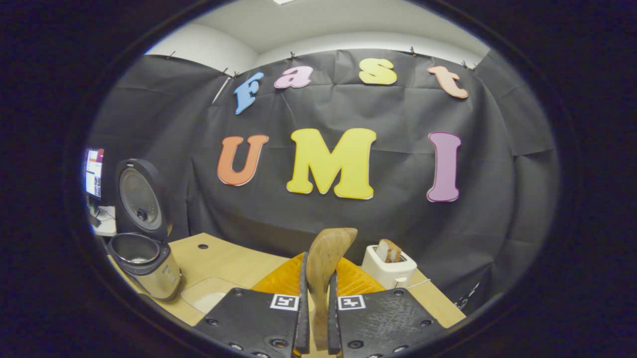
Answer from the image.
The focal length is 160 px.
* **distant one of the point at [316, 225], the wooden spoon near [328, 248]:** point at [316, 225]
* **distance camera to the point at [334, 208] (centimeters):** 61.3
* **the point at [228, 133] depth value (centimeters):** 81.1
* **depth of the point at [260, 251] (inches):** 27.1
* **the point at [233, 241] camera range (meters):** 0.776
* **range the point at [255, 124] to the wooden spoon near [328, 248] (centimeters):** 85.7
